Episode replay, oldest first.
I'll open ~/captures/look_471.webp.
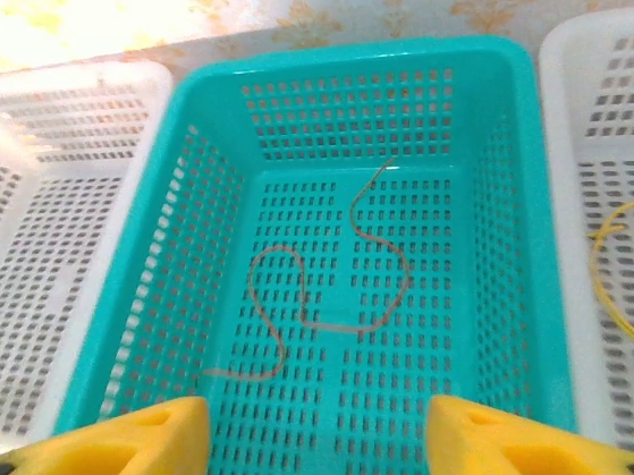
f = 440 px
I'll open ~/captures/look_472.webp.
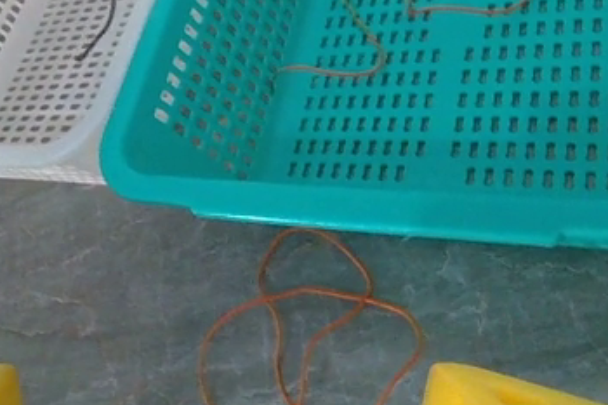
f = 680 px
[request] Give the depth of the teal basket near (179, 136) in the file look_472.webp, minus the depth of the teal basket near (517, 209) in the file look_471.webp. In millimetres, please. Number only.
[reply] 94
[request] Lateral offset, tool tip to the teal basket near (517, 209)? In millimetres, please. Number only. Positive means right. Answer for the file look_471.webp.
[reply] 115
